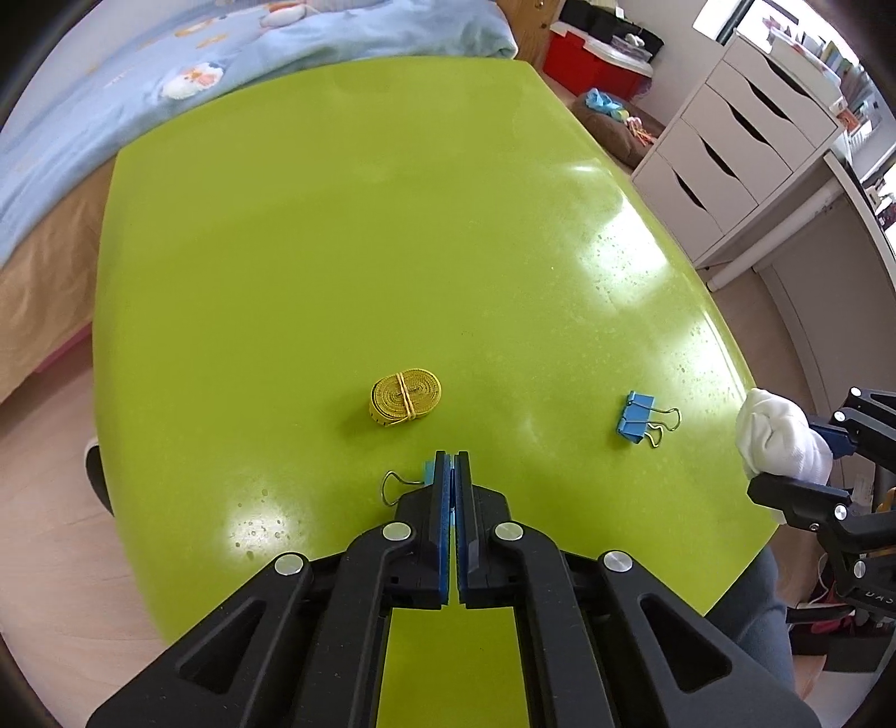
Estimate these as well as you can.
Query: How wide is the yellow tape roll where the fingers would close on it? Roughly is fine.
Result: Roughly 2 centimeters.
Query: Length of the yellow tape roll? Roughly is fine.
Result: Roughly 3 centimeters.
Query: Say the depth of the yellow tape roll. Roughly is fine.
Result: Roughly 14 centimeters.
